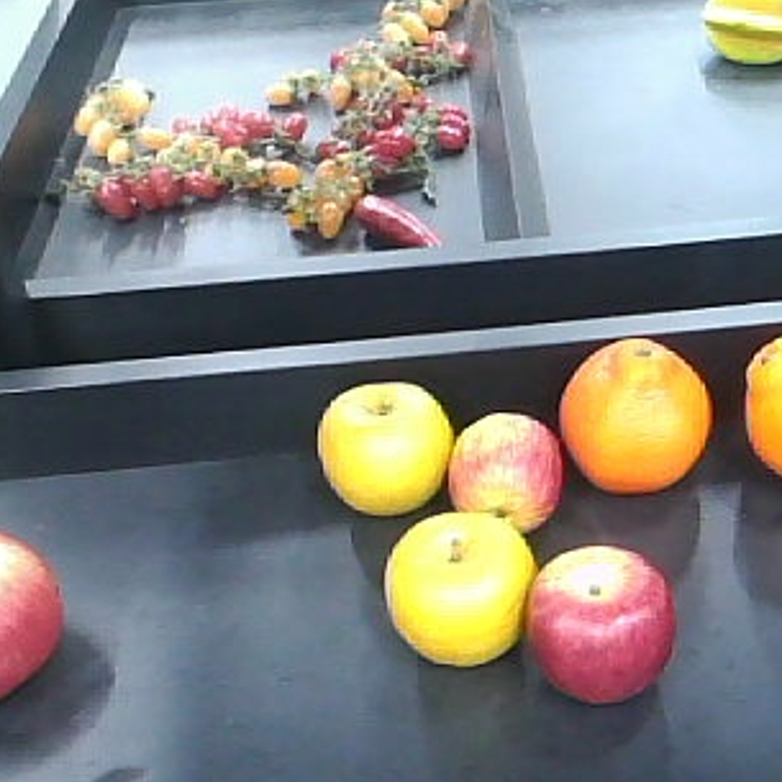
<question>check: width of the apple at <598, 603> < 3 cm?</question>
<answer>no</answer>
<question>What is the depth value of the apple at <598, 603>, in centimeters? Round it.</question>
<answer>Looks like 63 cm.</answer>
